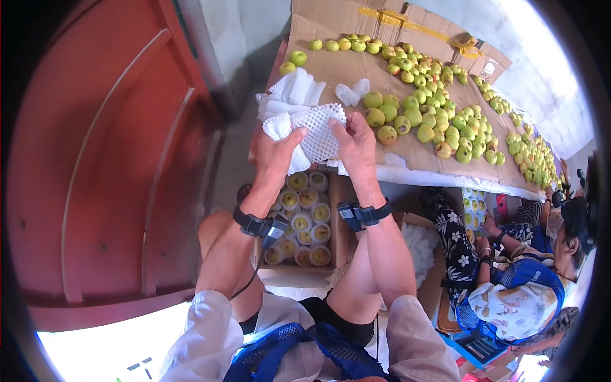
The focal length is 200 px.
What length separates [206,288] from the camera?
30.6 cm

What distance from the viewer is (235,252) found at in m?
0.320

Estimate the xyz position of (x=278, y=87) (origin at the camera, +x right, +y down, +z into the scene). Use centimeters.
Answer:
(-7.6, -33.8, 52.7)

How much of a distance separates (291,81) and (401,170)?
17.16 inches

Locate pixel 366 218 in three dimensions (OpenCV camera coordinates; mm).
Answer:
(113, 36, 337)

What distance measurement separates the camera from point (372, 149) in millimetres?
314

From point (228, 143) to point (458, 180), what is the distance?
3.495 feet

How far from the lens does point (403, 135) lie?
54.1 centimetres

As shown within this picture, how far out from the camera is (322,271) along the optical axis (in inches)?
24.02

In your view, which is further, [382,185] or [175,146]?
[382,185]

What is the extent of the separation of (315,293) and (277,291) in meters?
0.170

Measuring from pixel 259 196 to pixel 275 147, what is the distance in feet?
0.287

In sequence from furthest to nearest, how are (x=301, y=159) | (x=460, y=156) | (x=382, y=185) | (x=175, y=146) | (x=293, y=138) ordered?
(x=382, y=185)
(x=175, y=146)
(x=460, y=156)
(x=301, y=159)
(x=293, y=138)

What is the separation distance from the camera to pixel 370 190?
1.037ft

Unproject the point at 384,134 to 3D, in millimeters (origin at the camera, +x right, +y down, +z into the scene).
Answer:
(230, -181, 505)

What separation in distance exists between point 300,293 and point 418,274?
1.716ft

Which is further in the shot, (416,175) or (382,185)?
(382,185)

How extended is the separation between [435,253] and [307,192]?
2.029ft

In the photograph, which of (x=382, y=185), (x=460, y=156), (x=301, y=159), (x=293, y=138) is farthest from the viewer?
(x=382, y=185)

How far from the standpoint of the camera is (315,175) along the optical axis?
0.784m

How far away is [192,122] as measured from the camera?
2.233 feet

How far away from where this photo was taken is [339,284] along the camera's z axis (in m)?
0.473

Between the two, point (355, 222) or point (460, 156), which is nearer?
point (355, 222)
